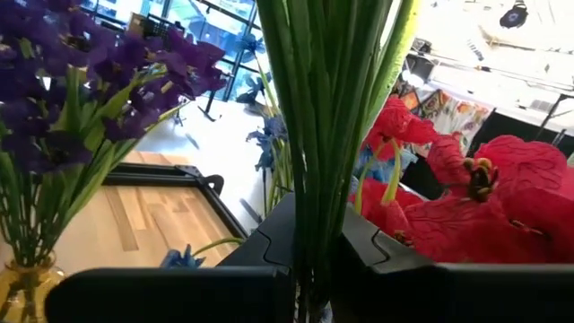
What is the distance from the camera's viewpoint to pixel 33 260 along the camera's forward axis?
0.24 meters

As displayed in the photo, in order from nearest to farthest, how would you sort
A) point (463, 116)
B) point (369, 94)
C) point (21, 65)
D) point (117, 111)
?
point (369, 94) < point (21, 65) < point (117, 111) < point (463, 116)

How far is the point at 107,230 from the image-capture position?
19.19 inches

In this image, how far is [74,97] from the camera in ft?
0.53

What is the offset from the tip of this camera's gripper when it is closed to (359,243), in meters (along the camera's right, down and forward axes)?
(0.007, 0.001, -0.042)

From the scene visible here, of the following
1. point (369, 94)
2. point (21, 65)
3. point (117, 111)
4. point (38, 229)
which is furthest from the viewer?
point (38, 229)

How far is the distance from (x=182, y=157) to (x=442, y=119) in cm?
458.0

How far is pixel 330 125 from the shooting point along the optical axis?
7.5cm

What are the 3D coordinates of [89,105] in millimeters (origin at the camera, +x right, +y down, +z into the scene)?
(-113, -31, 167)

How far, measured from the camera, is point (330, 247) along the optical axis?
0.08 m

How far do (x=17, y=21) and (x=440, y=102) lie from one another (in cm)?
509.7

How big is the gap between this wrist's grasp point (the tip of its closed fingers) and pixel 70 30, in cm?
13.1

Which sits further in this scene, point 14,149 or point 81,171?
point 81,171

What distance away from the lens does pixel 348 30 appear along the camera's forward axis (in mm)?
68

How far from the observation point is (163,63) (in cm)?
16.5

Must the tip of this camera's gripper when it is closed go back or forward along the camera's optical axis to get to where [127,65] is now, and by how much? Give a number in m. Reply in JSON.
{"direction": "forward", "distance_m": 0.050}

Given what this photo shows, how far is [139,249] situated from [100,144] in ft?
1.14

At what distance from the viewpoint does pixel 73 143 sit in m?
0.17

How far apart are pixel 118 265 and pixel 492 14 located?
4914mm

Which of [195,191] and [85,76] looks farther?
[195,191]

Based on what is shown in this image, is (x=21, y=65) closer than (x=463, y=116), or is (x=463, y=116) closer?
(x=21, y=65)

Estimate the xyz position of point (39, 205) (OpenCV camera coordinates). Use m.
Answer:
(-0.178, 0.033, 0.209)

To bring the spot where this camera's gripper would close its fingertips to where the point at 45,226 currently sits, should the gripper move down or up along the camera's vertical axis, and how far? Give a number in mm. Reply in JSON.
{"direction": "down", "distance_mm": 33}

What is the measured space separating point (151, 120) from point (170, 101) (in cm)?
1.9

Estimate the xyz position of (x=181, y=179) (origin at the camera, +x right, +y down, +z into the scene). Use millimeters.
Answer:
(-253, 51, 715)

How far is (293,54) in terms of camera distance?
0.07 metres

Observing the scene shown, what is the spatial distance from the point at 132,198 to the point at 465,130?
15.644ft
